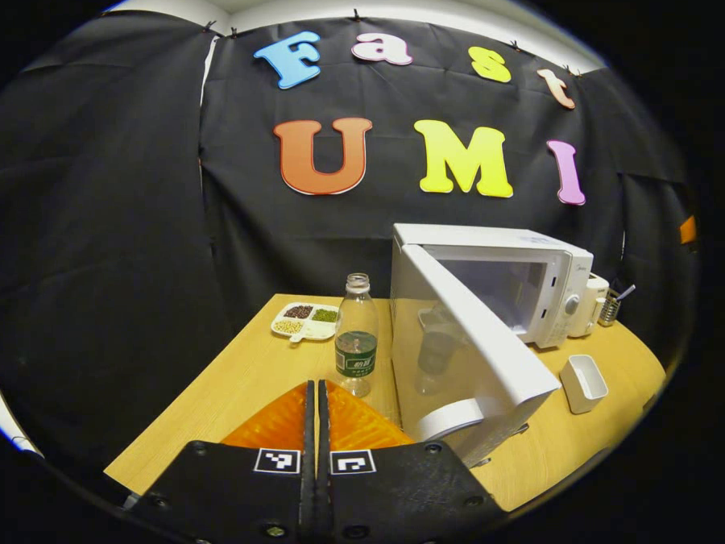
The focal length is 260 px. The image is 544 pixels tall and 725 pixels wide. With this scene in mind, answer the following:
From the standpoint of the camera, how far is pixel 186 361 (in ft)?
2.043

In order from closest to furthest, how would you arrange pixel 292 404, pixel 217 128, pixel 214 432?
pixel 292 404, pixel 214 432, pixel 217 128

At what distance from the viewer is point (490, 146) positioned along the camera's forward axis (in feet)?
2.284

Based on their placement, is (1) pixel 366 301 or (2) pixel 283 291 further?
(2) pixel 283 291

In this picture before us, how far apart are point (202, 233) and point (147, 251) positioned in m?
0.191

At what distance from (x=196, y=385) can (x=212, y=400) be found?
1.91 inches

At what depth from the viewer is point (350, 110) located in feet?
2.160

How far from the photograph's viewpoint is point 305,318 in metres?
0.565

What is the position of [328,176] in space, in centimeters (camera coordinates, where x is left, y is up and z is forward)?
(9.4, 31.9, 70.7)

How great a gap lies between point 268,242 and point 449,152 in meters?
0.654

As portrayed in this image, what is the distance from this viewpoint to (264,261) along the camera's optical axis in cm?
76.1

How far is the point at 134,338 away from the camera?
0.465m

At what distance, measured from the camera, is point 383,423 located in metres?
0.091

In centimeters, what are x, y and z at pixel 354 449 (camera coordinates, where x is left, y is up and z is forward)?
(0.0, -7.3, 7.3)

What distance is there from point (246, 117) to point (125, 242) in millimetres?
564

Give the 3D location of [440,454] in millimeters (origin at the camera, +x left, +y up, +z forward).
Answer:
(-29, -68, 62)

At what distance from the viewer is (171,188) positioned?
535 mm

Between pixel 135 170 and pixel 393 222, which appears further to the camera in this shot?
pixel 393 222

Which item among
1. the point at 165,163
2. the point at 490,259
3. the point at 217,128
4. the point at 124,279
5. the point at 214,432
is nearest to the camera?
the point at 214,432

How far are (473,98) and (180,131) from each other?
966 mm

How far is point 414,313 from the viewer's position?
11.29 inches

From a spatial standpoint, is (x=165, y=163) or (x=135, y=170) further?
(x=165, y=163)

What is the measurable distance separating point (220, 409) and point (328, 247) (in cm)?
56.7
